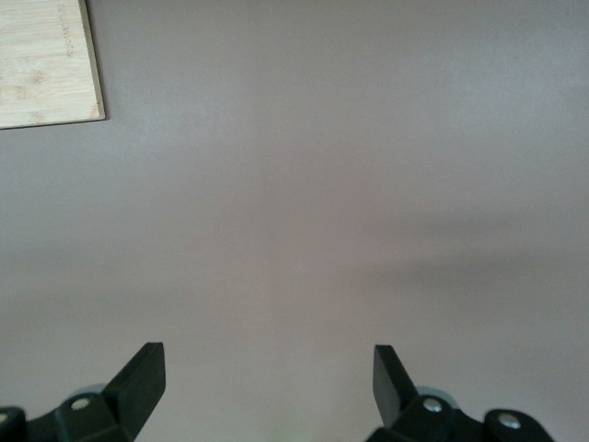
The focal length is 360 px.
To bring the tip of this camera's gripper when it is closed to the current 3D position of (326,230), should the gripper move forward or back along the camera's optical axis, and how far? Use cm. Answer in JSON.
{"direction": "forward", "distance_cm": 40.5}

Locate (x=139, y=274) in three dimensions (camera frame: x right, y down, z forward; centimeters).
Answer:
(-26.2, 8.7, 59.1)

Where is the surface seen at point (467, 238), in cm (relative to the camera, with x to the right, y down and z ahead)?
(27.3, 2.5, 56.7)

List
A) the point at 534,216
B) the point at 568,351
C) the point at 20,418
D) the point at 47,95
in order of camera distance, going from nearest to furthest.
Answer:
the point at 20,418 < the point at 47,95 < the point at 534,216 < the point at 568,351

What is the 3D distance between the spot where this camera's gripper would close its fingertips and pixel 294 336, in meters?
0.463

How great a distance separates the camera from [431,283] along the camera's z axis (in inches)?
22.94

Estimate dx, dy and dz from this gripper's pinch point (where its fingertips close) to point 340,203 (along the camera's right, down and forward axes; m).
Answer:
(0.079, -0.089, 0.396)

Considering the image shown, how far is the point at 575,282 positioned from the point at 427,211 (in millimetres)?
277

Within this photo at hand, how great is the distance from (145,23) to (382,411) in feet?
1.906

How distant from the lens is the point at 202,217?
0.569 metres

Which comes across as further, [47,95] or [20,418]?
[47,95]

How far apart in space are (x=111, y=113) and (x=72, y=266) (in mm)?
262

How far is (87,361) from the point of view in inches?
24.60

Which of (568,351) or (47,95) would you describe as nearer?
(47,95)

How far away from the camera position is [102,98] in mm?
534

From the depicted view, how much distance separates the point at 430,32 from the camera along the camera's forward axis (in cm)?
50.8

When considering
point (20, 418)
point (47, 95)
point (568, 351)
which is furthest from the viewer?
point (568, 351)

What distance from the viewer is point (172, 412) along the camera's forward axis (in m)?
0.642

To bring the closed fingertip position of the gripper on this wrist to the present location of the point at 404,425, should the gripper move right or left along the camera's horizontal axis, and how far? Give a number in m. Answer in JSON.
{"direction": "right", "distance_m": 0.040}

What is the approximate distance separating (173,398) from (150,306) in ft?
0.590

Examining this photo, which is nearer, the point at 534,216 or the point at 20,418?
the point at 20,418

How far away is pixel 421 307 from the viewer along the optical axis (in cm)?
59.1

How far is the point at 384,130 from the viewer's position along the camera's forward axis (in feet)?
1.760

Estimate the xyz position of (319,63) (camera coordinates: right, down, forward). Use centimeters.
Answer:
(3.4, -23.2, 52.0)

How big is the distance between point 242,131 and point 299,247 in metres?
0.202

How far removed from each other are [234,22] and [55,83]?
0.912 feet

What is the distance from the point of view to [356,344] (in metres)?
0.607
